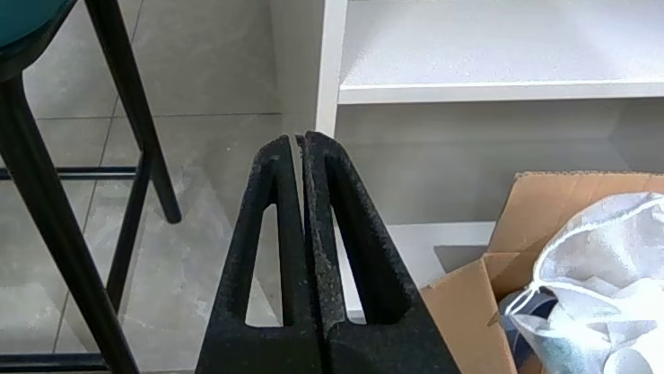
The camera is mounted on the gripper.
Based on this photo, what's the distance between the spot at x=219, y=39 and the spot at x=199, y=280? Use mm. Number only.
738
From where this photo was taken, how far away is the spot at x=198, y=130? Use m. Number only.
1.156
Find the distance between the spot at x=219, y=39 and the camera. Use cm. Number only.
141.6
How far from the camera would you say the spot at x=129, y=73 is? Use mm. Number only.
724
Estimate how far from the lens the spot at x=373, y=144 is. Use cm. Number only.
97.7
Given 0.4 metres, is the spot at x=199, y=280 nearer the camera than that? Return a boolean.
false
